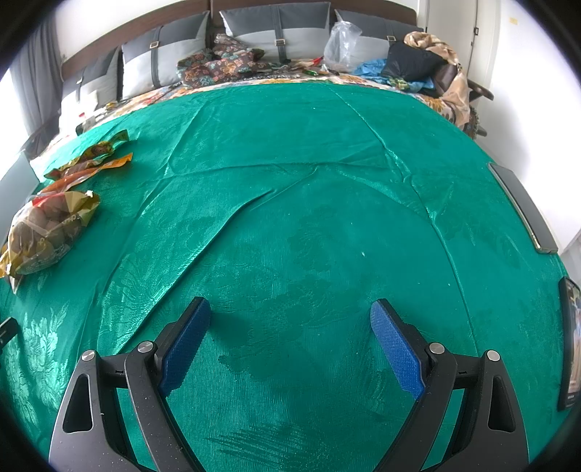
A string stretched from the spot at pixel (210, 332) to the spot at pixel (383, 116) would measure 37cm.
In the depth comparison of the spot at pixel (210, 332) and the spot at pixel (377, 407), the closer one is the spot at pixel (377, 407).
In camera coordinates, the spot at pixel (153, 295) has a depth of 12cm.
The estimated depth of the spot at pixel (383, 116) from the camera is 30cm.
The spot at pixel (235, 205) and the spot at pixel (254, 252) are 5cm apart.
From the viewpoint of this photo, the spot at pixel (235, 205) is 17cm away.
The distance between the lens and the spot at pixel (254, 252) is 14cm.
The distance between the lens and the spot at pixel (177, 312) is 12cm.
